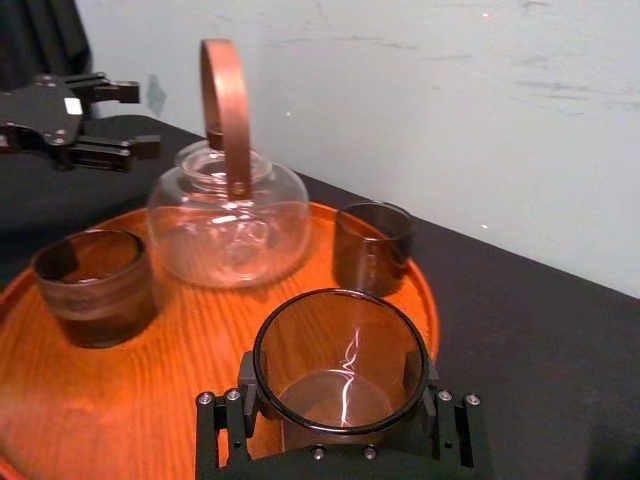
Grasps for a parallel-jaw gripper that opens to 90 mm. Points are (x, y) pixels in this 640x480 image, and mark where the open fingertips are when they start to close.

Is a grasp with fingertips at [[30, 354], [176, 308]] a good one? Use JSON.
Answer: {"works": false, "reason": "slips"}

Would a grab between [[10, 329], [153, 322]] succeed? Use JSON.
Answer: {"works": false, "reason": "slips"}

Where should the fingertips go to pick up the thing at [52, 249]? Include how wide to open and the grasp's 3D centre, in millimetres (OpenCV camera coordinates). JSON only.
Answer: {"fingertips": [[27, 308], [164, 268]], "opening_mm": 90, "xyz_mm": [-159, 30, 282]}

